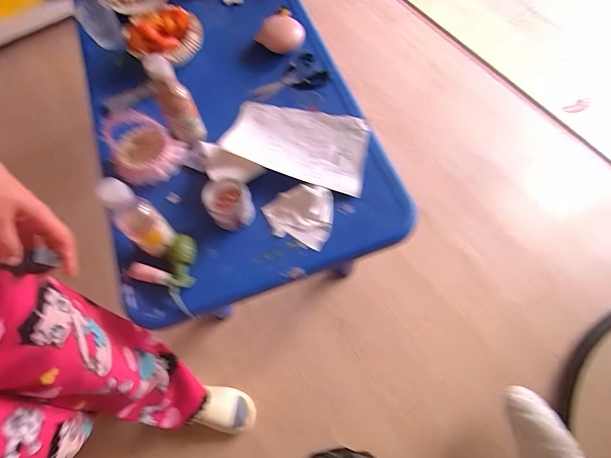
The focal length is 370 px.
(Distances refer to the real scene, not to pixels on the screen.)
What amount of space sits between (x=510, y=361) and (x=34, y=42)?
2133mm

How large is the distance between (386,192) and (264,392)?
692 mm

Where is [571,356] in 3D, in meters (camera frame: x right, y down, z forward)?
(0.794, 0.381, 1.090)

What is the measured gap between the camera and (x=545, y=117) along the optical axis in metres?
1.481

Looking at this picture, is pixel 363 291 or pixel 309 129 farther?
pixel 363 291

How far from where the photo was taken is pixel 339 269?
1130mm

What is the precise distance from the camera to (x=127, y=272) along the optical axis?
666 mm

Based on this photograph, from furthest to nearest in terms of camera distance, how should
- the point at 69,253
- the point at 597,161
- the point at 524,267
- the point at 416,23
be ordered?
the point at 416,23
the point at 597,161
the point at 524,267
the point at 69,253

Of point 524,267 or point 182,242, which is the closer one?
point 182,242

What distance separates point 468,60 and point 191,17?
1.218 m

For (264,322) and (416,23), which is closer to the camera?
(264,322)

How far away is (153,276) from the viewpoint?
64.8 centimetres

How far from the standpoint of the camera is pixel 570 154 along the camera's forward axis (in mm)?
1412

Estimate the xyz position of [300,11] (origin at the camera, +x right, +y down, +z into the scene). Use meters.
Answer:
(-0.012, -0.563, 0.948)

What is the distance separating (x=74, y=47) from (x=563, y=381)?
2131 mm

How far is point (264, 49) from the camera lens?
2.946 ft

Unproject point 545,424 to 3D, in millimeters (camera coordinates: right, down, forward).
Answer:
(536, 436, 817)

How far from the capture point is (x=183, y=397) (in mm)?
874

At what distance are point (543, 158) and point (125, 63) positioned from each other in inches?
56.92

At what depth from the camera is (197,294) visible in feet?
2.148

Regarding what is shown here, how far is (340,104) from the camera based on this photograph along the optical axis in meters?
0.828

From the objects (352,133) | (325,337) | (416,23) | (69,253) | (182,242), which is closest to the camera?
(69,253)

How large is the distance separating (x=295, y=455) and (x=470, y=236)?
869mm
